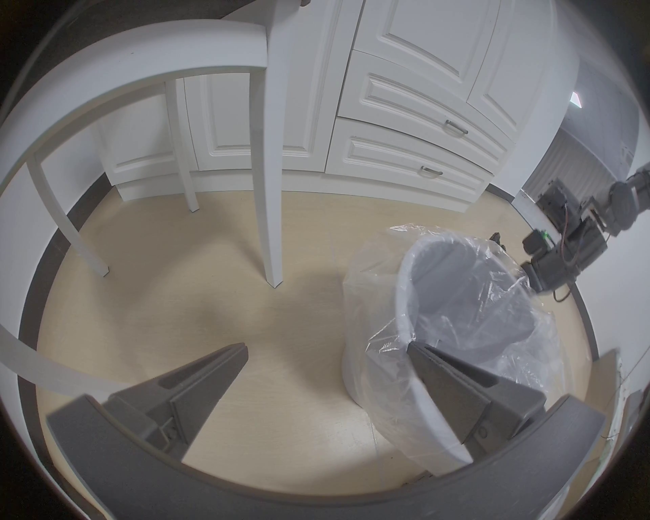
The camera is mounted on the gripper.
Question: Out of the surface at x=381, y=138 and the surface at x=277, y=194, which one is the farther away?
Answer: the surface at x=381, y=138

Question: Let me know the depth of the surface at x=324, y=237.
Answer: about 475 mm

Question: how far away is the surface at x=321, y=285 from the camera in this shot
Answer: about 386 mm

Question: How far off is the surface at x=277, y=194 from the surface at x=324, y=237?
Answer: about 281 mm

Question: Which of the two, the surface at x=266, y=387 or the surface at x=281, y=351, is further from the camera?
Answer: the surface at x=281, y=351

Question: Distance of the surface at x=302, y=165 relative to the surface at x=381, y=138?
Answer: about 257 mm

